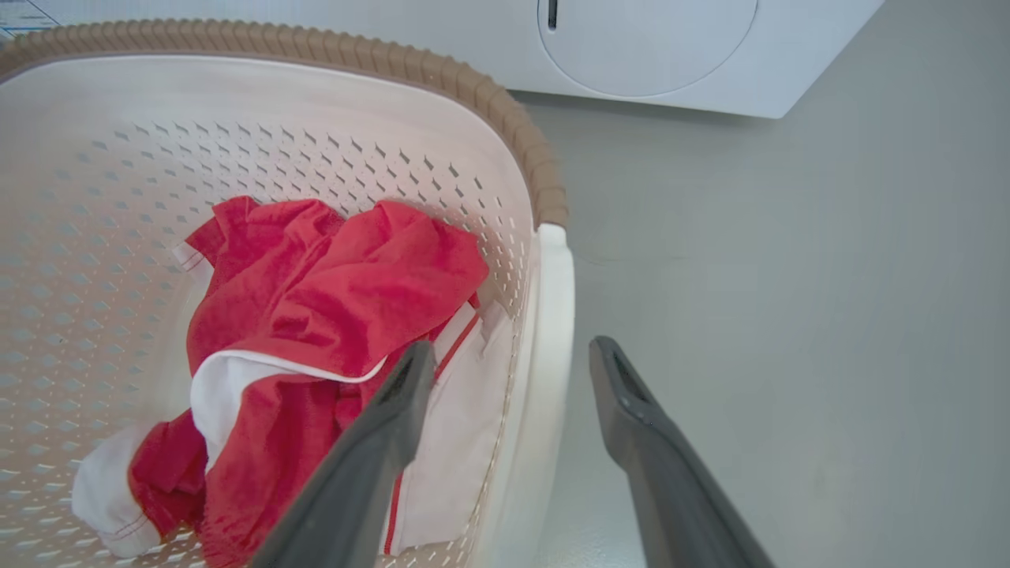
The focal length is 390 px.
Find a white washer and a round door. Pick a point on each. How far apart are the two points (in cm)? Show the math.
White washer: at (797, 63), depth ~ 18.3 cm
Round door: at (647, 39), depth ~ 18.8 cm
Offset in the image plane ~ 7.4 cm
Depth offset = 18.8 - 18.3 = 0.5 cm
Straight-line distance = sqrt(offset in the image plane**2 + depth offset**2) = sqrt(7.4**2 + 0.5**2) = 7.4 cm
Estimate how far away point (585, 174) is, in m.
0.271
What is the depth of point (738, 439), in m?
0.230
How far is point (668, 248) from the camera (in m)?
0.256
